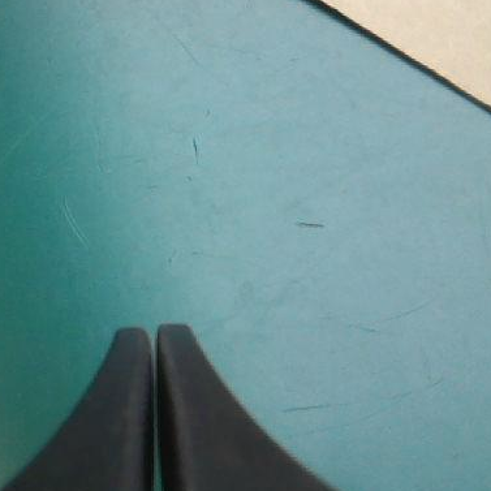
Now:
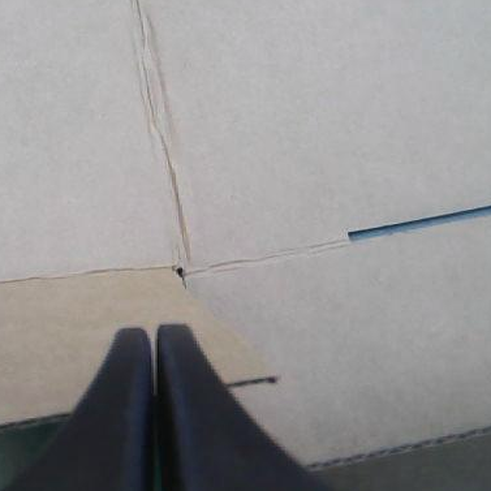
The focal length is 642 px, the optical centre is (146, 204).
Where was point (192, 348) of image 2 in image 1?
on the gripper
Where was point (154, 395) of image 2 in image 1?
on the gripper
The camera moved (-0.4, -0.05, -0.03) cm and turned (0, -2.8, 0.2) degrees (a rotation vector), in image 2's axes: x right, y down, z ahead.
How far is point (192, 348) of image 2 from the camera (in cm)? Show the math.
Match in image 1: it moves with the camera, so can't triangulate
Depth ≈ 10.6 cm
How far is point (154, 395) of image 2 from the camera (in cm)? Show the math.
Match in image 1: it moves with the camera, so can't triangulate
Depth ≈ 10.0 cm
